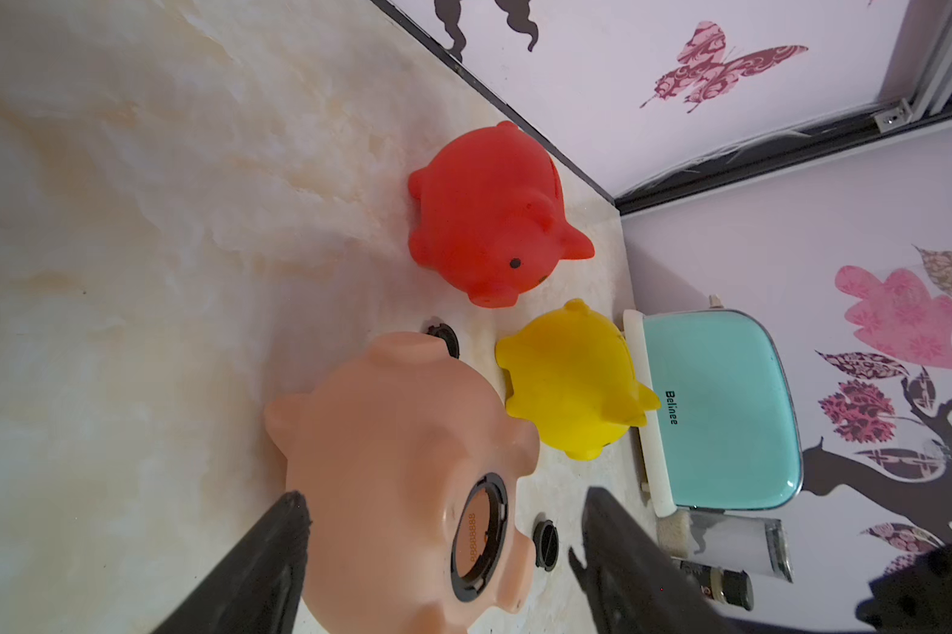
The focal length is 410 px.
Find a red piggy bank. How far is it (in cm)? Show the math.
Position in the image: (494, 234)
Opposite edges: (417, 262), (559, 176)
Apparent size = sqrt((559 - 417)^2 + (262 - 176)^2) = 166 px
Actual size ≈ 11.2 cm
Distance = focal length * actual size / apparent size = 410 * 11.2 / 166 = 27.7 cm
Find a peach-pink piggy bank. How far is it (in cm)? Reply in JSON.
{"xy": [406, 447], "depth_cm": 14.5}
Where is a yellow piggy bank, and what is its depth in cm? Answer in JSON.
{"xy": [579, 394], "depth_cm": 31.5}
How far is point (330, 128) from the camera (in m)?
0.264
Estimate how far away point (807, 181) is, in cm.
70.2
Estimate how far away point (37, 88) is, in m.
0.154
